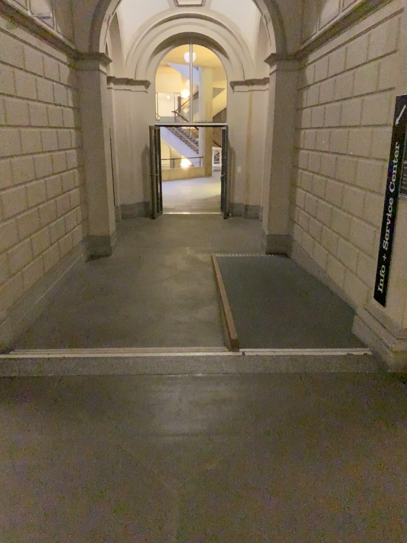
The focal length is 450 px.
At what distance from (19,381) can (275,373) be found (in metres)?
1.72

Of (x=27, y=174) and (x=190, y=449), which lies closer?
(x=190, y=449)

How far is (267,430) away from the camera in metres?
2.49

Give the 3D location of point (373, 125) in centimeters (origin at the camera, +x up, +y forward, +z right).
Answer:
(123, 397, 150)

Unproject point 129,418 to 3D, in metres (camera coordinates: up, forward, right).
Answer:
(-0.88, 2.60, -0.42)

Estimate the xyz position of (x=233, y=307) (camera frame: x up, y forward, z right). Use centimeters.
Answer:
(-41, 442, 30)

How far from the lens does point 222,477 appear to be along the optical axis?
2150 mm

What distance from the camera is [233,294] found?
16.0ft

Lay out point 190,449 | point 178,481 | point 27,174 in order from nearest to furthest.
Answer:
point 178,481 < point 190,449 < point 27,174

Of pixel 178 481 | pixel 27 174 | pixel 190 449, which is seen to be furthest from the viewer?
pixel 27 174

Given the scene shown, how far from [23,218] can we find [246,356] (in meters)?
2.73

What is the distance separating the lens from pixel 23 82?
449 cm

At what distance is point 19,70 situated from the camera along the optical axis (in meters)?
4.39

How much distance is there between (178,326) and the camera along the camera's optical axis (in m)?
4.73

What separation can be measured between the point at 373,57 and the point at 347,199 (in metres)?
1.32

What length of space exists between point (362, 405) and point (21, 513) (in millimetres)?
1920

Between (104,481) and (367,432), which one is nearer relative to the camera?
(104,481)

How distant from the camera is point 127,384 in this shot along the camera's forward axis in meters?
2.95

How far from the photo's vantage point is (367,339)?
351 cm

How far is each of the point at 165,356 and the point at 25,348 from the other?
155cm

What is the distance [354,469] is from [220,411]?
79cm

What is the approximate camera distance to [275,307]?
4496 millimetres

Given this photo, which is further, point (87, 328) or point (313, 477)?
point (87, 328)
